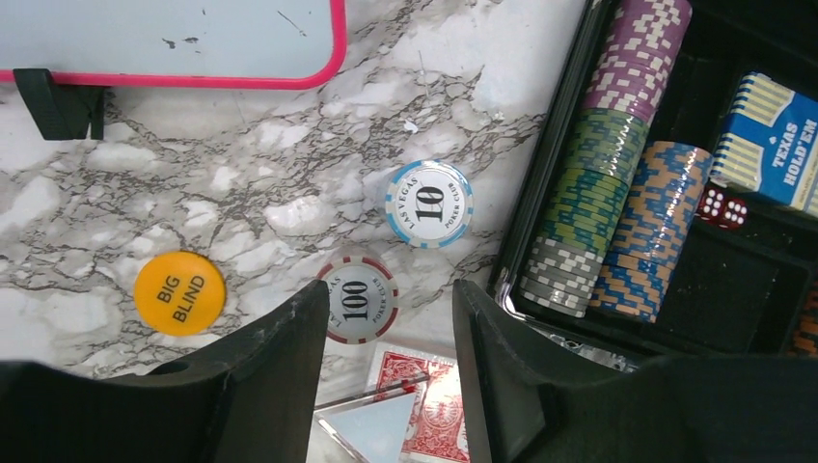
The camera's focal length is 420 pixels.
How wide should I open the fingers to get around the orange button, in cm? 5.0
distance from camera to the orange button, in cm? 23.5
